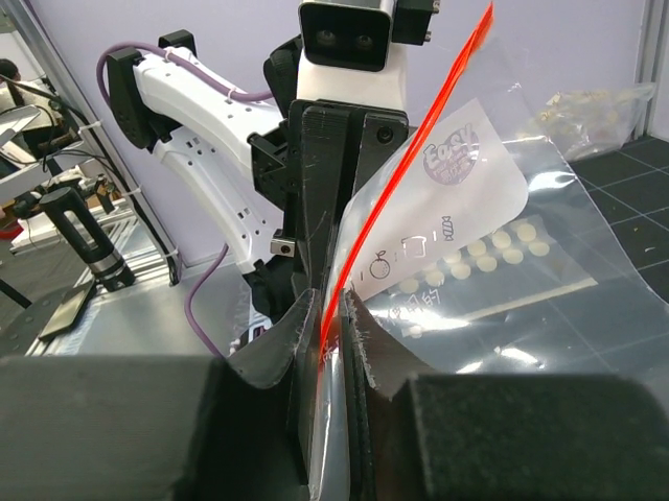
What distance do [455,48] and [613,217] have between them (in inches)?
15.28

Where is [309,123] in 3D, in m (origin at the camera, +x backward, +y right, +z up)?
(-0.198, -0.013, 0.061)

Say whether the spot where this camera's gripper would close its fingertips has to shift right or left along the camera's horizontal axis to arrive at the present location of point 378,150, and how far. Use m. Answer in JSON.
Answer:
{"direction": "right", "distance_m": 0.023}

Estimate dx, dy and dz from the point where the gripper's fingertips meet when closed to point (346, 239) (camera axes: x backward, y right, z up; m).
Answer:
(-0.016, 0.007, 0.022)

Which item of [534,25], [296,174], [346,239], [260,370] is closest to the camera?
[260,370]

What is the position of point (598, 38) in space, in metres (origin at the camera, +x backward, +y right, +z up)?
(-0.738, 0.478, 0.387)

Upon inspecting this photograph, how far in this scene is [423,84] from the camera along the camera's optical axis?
745mm

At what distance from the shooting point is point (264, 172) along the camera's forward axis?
1.156 feet

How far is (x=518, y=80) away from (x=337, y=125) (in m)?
0.71

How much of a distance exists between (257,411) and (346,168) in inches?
6.52

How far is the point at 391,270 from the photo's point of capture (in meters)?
0.17

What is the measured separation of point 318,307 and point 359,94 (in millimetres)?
122

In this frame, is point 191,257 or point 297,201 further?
point 191,257

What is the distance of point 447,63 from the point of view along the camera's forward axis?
28.71 inches

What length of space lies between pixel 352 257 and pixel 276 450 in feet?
0.33

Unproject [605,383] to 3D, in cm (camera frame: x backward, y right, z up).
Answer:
(-3.5, 2.3, -1.1)

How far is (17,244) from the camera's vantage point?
4.103ft

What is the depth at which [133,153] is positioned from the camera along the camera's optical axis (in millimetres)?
746

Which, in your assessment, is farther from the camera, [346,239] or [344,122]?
[344,122]

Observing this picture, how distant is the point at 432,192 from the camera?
0.17 m

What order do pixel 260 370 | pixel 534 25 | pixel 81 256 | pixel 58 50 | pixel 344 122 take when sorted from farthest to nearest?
pixel 81 256
pixel 534 25
pixel 58 50
pixel 344 122
pixel 260 370

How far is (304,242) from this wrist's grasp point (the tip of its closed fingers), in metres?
0.06

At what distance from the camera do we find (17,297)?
58.40 inches

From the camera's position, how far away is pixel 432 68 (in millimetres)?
731

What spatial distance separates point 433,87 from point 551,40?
0.23 meters

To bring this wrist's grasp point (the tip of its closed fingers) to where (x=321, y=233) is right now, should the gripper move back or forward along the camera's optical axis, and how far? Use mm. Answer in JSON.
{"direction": "forward", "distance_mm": 50}

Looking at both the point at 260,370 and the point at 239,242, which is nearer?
the point at 260,370
